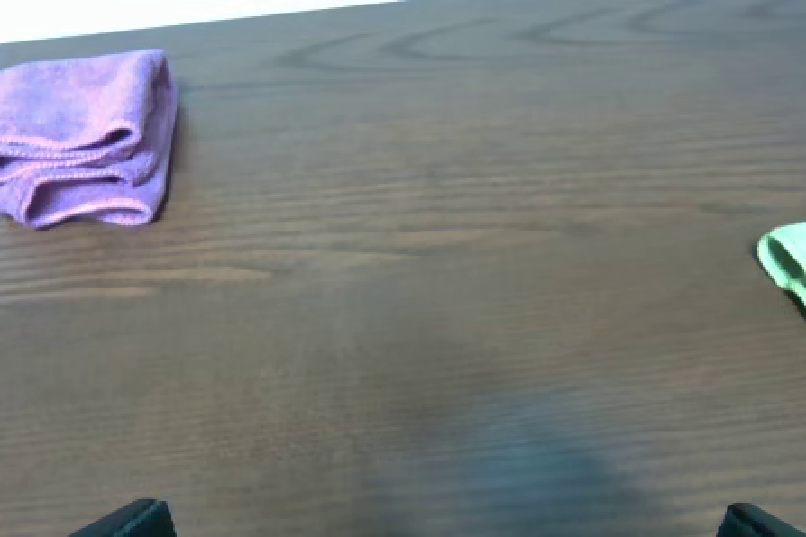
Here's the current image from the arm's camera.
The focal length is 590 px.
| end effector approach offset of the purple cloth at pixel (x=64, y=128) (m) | 0.277 |
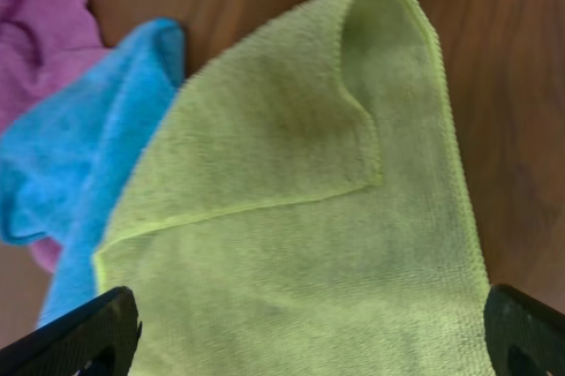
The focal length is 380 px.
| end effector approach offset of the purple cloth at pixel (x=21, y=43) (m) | 0.231 |
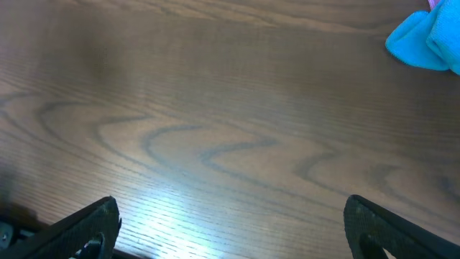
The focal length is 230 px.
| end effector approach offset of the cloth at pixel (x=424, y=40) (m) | 0.248 |
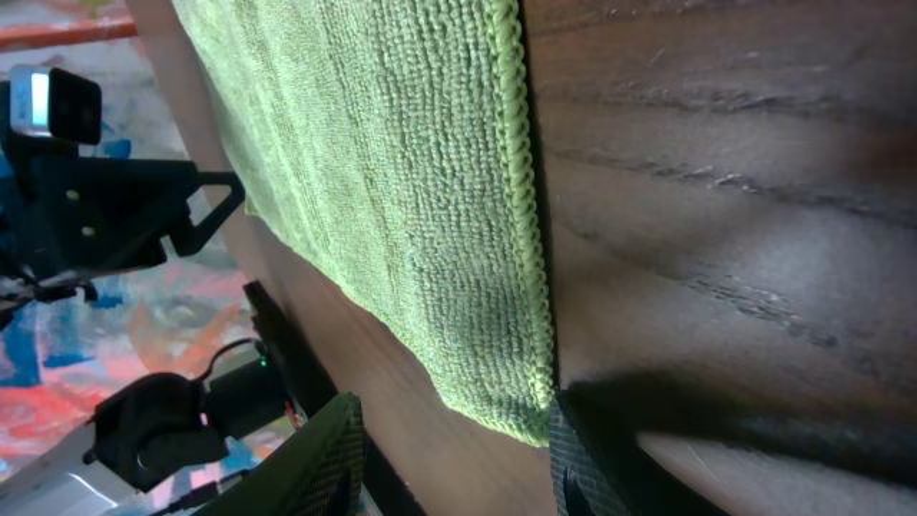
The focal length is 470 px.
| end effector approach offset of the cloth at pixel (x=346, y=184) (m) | 0.072 |
